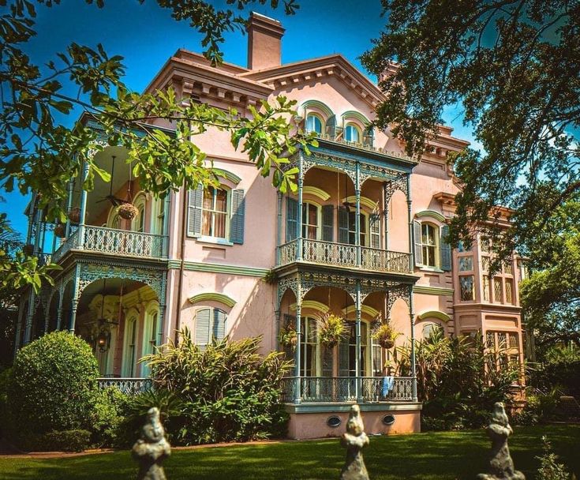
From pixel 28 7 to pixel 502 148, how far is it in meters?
9.99

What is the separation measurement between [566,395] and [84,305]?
19.6 m

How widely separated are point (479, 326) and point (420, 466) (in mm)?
11154

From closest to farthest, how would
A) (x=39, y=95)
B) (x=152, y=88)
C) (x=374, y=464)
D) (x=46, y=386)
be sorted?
(x=39, y=95) → (x=374, y=464) → (x=46, y=386) → (x=152, y=88)

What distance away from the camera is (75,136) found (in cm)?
694

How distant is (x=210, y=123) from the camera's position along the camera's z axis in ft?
25.6

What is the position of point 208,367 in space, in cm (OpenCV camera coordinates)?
(-200, 314, 1448)

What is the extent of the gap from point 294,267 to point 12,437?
316 inches

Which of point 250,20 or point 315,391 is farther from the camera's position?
point 250,20

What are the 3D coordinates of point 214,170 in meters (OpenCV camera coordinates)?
(-1.00, -0.92, 7.78)

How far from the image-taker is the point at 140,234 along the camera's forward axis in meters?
15.9

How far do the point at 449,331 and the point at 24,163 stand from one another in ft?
57.3

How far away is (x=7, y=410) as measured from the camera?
43.0 feet

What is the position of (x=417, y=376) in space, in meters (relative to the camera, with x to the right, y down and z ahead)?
(3.99, 4.27, 18.45)

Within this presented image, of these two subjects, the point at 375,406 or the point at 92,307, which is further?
the point at 92,307

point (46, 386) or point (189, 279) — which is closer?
point (46, 386)

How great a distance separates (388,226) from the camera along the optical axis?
20.1 meters

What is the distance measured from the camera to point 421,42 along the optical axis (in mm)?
11797

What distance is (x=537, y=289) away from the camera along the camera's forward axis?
27391mm

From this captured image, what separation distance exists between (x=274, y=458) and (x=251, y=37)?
45.0 feet

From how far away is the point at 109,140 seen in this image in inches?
287

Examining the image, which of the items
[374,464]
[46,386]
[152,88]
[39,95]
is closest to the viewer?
[39,95]

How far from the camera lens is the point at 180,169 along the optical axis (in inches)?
295
